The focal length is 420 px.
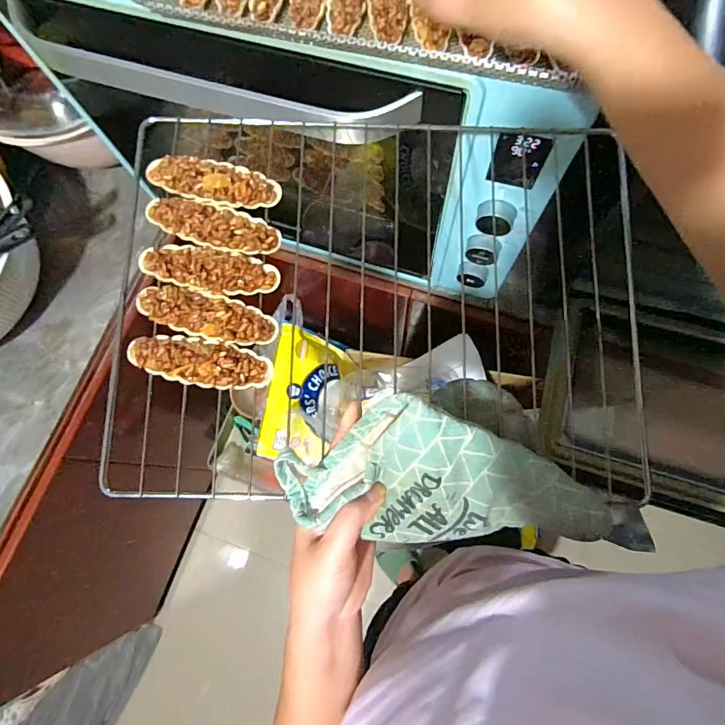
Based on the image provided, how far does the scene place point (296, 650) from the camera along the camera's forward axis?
1.033ft

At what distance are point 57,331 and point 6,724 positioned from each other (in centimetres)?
146.0

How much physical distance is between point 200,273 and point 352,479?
185mm

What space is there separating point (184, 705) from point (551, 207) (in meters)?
1.835

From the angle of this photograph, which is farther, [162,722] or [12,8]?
[162,722]

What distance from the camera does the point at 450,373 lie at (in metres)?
0.715

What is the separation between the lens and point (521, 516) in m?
0.295

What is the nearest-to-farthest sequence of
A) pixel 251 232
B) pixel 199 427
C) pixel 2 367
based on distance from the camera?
pixel 251 232 < pixel 2 367 < pixel 199 427

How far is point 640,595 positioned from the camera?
22.6cm

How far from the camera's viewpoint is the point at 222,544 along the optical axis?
5.032 ft

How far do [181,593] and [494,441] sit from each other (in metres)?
1.560

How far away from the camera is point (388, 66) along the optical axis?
0.360 m

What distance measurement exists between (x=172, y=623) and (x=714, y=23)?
188.1cm

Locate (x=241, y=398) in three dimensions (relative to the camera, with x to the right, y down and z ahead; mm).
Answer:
(-294, 87, 1037)

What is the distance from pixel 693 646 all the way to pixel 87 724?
6.133ft

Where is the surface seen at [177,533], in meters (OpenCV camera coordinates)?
(-0.604, 0.559, 1.386)

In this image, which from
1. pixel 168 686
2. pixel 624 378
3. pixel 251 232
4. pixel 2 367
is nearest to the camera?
pixel 251 232

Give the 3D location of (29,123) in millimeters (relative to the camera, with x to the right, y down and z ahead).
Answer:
(-558, -402, 713)

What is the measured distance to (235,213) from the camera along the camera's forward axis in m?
0.324

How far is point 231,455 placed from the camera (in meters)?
1.111

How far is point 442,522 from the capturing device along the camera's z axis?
0.290 meters

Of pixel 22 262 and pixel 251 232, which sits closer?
pixel 251 232

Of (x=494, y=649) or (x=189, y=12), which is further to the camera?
(x=189, y=12)
